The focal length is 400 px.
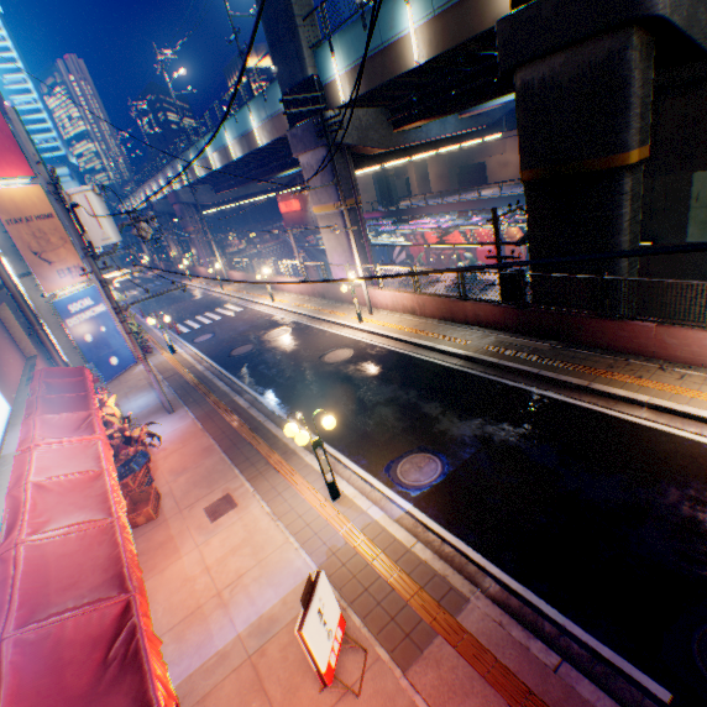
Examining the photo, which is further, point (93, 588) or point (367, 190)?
point (367, 190)

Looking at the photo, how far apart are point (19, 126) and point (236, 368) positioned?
10.4 metres

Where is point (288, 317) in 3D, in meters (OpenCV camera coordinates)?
(-3.77, -2.13, 23.38)

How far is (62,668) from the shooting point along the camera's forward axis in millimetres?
3037

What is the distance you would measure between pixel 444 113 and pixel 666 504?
18.6m

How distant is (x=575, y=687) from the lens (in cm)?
481

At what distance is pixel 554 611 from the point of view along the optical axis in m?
5.83

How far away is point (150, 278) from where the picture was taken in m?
58.3

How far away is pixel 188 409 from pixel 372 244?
23963 millimetres

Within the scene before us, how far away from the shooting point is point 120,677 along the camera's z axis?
3.01 m

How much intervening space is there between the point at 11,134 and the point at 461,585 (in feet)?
76.4

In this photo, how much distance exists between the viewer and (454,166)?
6392 centimetres

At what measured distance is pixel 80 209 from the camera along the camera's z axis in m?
11.6

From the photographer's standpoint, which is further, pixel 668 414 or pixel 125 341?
pixel 125 341

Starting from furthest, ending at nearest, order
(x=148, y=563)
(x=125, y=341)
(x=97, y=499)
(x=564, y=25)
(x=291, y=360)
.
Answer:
1. (x=125, y=341)
2. (x=291, y=360)
3. (x=564, y=25)
4. (x=148, y=563)
5. (x=97, y=499)

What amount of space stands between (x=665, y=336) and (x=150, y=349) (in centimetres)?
2331

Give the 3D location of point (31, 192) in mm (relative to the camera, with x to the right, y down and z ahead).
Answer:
(-13802, -6927, 17596)

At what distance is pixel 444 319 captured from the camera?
16.3m

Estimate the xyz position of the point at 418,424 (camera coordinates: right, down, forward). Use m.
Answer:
(1.81, 1.96, 10.85)

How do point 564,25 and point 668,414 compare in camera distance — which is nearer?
point 668,414

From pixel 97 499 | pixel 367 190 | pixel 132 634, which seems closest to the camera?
pixel 132 634

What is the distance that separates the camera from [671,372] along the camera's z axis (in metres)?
9.71

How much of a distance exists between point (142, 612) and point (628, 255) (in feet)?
15.0
